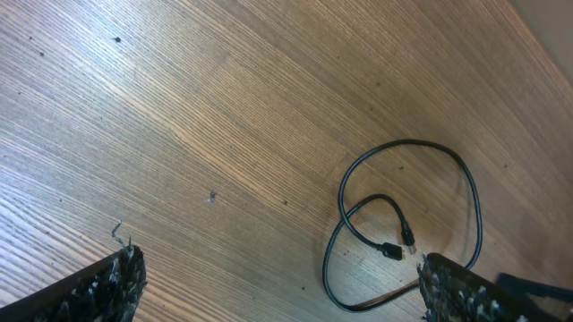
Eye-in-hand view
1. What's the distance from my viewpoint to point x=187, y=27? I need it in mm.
It's roughly 273 millimetres from the lens.
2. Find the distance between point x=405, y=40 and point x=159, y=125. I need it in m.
Looks like 0.286 metres.
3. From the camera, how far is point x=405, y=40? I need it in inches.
About 13.2 inches from the camera.
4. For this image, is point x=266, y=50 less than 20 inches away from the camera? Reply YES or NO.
YES
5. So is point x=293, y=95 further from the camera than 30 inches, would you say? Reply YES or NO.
NO
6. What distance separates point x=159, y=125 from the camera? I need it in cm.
It's about 27.8 centimetres away.
